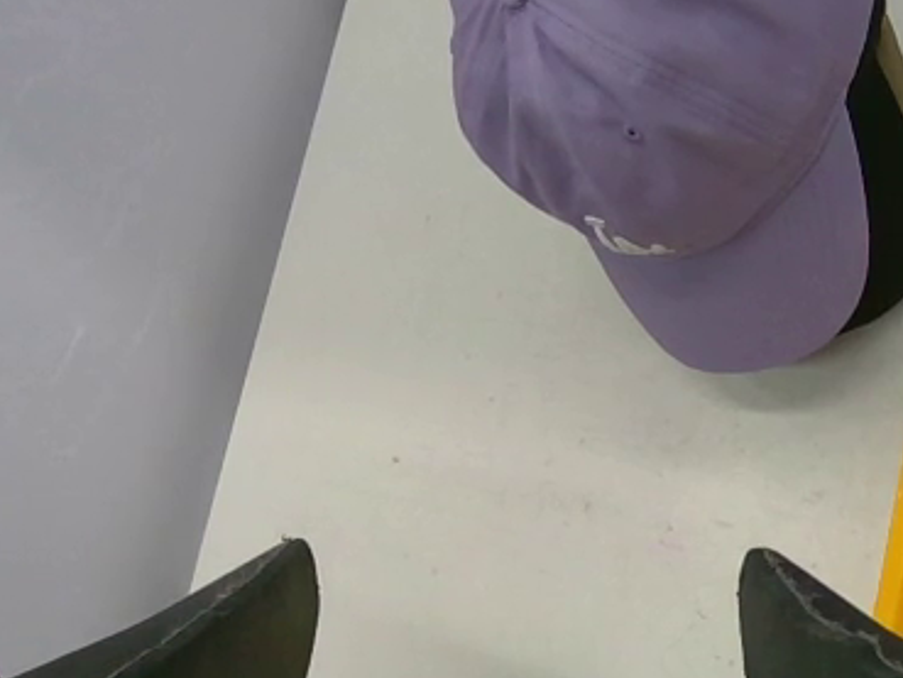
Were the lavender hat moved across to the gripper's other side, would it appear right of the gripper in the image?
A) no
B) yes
A
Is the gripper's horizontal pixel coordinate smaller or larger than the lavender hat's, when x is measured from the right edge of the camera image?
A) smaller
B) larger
B
